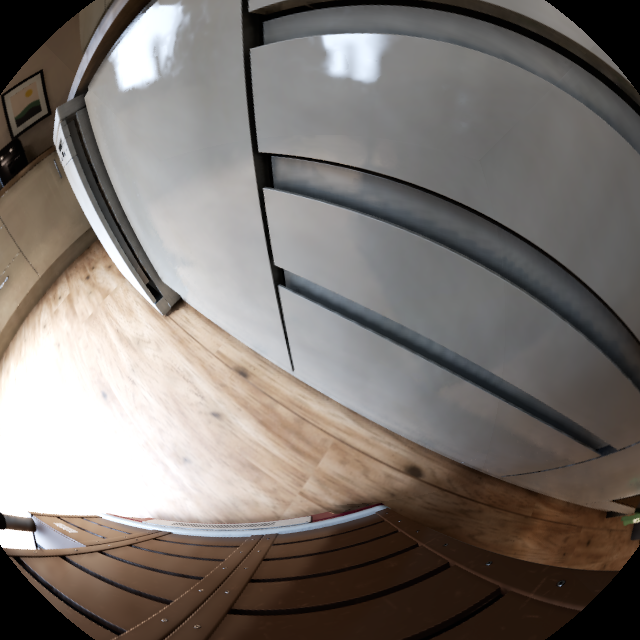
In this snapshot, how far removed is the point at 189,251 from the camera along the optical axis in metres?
0.39

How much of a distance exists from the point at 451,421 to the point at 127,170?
759 millimetres

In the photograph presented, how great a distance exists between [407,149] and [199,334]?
0.84 m

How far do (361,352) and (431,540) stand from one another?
0.26 m

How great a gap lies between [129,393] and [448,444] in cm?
97.9

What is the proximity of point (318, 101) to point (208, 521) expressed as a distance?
0.83 meters

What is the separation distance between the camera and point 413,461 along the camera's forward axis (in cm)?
55.0

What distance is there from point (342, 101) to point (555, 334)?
0.23 m

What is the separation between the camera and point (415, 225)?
6.20 inches

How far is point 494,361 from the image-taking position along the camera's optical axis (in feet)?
0.59

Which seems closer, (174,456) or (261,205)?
(261,205)

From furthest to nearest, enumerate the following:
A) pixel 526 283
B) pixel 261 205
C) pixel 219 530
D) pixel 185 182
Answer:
pixel 219 530 > pixel 185 182 > pixel 261 205 > pixel 526 283

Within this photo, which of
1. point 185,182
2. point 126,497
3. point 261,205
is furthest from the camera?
point 126,497

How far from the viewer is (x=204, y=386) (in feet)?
2.20

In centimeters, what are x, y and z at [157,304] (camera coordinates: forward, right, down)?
(76.4, -63.0, -6.0)

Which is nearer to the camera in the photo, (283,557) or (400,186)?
(400,186)

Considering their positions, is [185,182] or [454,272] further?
[185,182]

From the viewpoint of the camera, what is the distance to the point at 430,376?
0.845 ft

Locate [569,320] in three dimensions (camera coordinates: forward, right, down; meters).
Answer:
(0.115, 0.205, 0.000)

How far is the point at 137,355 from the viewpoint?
71.6cm

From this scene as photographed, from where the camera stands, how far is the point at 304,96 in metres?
0.11

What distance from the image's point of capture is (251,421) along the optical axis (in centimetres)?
61.7

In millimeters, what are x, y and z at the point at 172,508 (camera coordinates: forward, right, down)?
(434, -431, 551)
